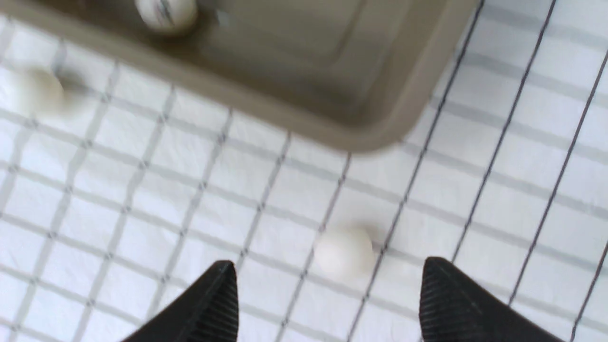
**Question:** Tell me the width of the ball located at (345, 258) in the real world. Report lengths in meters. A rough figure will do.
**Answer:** I'd put it at 0.04 meters.

